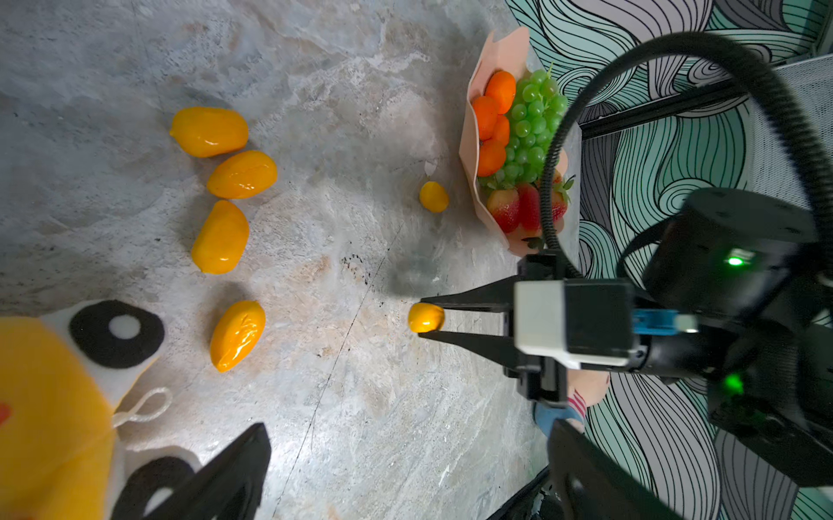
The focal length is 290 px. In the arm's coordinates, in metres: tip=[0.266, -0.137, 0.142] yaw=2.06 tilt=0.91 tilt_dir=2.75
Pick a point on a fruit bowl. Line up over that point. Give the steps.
Fruit bowl: at (504, 53)
Where the gripper would land: (259, 361)
Gap right in the image ≈ 0.236 m
Gap up in the image ≈ 0.294 m
Image right, in the arm's axes = (cos(yaw), sin(yaw)) = (cos(2.06), sin(2.06)) = (-0.470, 0.883)
Image up, in the arm's axes = (-sin(yaw), cos(yaw)) = (-0.883, -0.470)
Move = gap right · image right + gap up · image up = 0.236 · (-0.470, 0.883) + 0.294 · (-0.883, -0.470) = (-0.371, 0.070) m
Target = tip + move = (0.266, -0.137) + (-0.371, 0.070) = (-0.105, -0.067) m
Distance to move = √((-0.371)² + 0.070²) = 0.378 m
Lined up before the move (within 0.02 m)? 0.378 ≥ 0.02, so no
